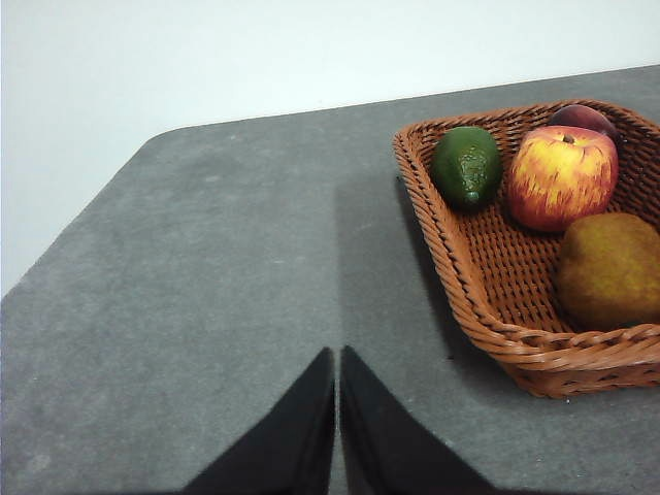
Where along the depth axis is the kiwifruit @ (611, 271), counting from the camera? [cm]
23.8 cm.
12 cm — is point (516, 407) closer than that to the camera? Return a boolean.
False
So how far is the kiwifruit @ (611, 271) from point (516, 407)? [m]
0.084 m.
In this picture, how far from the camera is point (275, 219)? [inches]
17.1 in.
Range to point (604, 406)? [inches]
9.2 in.
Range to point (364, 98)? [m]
0.694 m.
